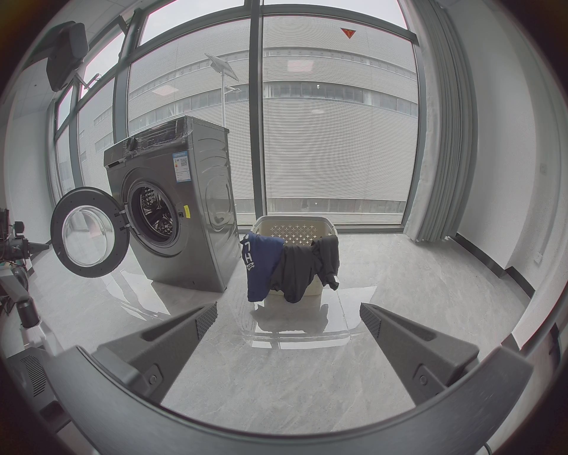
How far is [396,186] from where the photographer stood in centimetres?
127.2

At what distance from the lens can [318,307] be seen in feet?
2.287

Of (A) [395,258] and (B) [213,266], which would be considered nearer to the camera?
(B) [213,266]

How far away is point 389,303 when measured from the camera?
0.665 metres

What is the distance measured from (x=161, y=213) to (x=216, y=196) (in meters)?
0.531

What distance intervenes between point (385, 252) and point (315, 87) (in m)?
1.412

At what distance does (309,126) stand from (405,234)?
1.379 m

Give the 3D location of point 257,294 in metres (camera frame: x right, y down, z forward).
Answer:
(-0.122, 0.304, 0.652)

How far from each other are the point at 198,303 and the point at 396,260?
4.391 feet

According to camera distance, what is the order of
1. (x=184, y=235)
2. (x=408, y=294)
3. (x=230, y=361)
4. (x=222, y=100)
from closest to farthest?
1. (x=230, y=361)
2. (x=184, y=235)
3. (x=408, y=294)
4. (x=222, y=100)

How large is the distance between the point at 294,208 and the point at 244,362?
1.179 m

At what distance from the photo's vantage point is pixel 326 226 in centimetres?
79.3

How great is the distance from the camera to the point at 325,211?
139.4 cm

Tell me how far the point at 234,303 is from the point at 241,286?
12.6 centimetres

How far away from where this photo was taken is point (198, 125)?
0.474 meters

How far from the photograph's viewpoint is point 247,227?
1.416m

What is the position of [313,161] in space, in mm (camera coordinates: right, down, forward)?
(234, -541, 1200)

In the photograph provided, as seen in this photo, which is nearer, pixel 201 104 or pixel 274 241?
pixel 274 241

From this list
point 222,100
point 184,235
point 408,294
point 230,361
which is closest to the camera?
point 230,361

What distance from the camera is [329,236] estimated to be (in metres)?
0.597

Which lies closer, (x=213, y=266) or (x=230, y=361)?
(x=230, y=361)

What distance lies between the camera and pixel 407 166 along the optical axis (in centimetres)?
117.4

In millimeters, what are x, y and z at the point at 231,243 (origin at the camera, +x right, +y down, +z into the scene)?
(-320, 100, 888)
